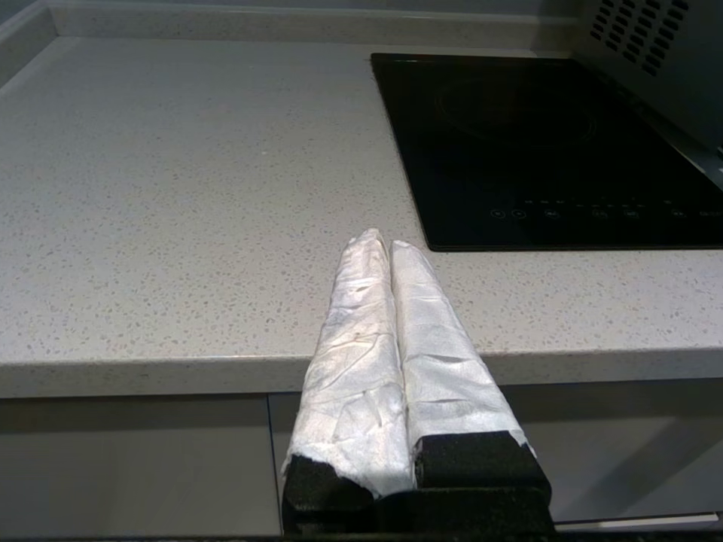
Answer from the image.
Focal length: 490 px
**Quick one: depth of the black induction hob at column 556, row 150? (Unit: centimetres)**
53.0

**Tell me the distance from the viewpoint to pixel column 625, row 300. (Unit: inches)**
14.8

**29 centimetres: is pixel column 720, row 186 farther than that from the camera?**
yep

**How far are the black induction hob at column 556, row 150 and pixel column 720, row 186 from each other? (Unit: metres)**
0.159

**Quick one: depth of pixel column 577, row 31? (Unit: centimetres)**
72.1

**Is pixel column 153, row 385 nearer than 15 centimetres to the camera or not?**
nope

